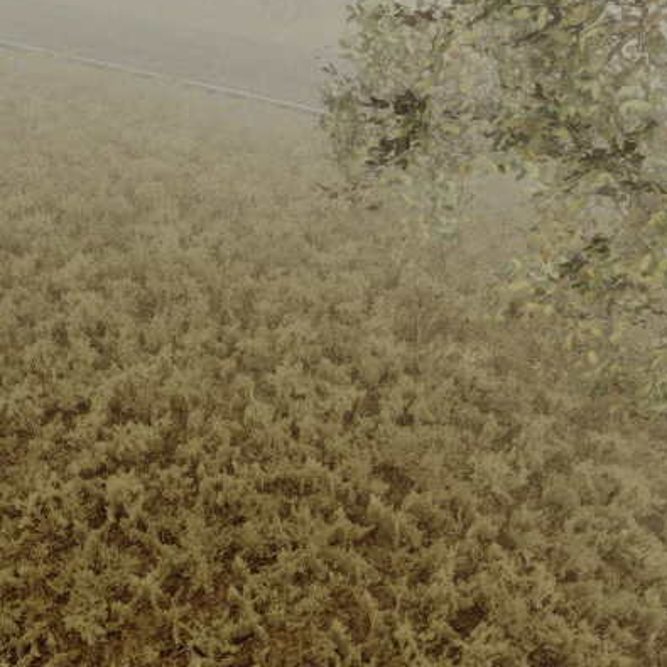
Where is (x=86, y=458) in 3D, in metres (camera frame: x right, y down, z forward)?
(-2.86, 1.44, 5.99)

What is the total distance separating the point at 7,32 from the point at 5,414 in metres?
18.8

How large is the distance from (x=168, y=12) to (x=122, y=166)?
1733 cm

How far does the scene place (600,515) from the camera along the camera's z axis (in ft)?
22.5

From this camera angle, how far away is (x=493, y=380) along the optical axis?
771cm

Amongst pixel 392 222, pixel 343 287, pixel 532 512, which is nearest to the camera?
pixel 532 512

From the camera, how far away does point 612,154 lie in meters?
4.34

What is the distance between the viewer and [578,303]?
21.8ft

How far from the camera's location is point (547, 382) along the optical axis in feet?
27.6

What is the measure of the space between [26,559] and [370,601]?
3.43 meters

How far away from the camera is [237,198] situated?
10.9 meters

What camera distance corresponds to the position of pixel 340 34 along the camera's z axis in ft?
79.9

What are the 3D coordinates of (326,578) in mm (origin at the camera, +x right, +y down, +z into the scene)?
(-103, 2566, 5804)

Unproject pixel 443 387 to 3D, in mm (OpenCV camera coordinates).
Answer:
(1404, 701, 7393)

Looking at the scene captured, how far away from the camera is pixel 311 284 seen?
929 cm

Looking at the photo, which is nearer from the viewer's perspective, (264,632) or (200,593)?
(264,632)

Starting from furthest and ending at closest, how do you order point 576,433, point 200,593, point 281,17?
point 281,17 > point 576,433 > point 200,593

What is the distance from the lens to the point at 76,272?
27.4 feet

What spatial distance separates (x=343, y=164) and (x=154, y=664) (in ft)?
23.5

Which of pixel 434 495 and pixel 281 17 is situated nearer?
pixel 434 495

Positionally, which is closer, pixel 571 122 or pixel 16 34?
pixel 571 122

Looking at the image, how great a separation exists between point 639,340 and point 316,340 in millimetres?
4799

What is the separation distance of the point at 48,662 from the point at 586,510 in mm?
5780
